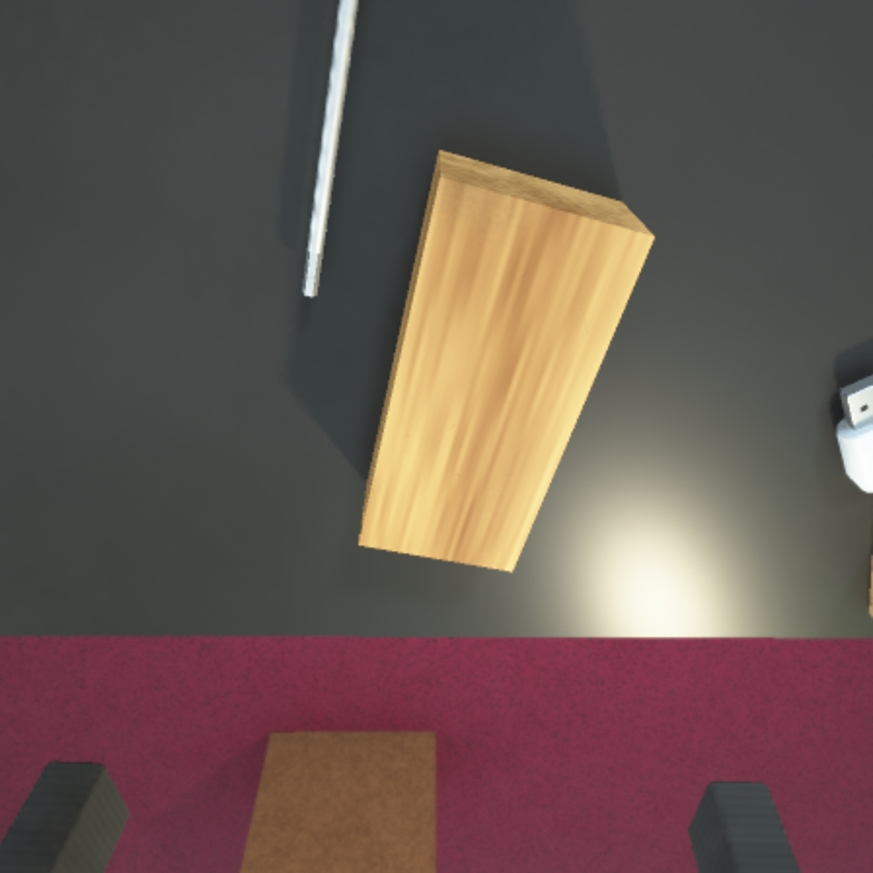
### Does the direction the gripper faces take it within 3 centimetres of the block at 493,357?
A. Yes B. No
B

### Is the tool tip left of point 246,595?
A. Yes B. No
B

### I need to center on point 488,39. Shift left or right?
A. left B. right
B

